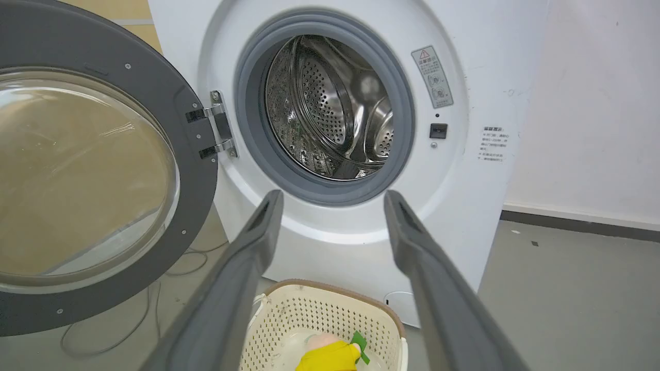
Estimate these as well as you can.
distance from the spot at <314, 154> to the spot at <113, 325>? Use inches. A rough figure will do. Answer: Best guess: 29 inches.
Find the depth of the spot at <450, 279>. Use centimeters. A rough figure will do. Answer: Approximately 7 centimeters.
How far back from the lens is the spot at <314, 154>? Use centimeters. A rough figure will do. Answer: 83 centimeters.
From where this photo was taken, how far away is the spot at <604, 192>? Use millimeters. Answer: Somewhere near 703 millimeters.
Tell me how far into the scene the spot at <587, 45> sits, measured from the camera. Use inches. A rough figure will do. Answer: Depth: 23 inches.
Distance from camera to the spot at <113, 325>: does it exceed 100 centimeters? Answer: no
